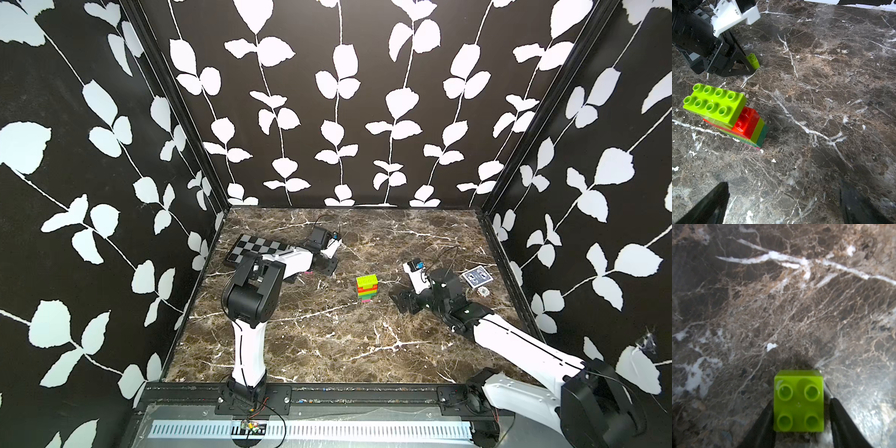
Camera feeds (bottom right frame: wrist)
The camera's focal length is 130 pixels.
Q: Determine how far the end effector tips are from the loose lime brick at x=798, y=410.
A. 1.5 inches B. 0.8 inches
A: B. 0.8 inches
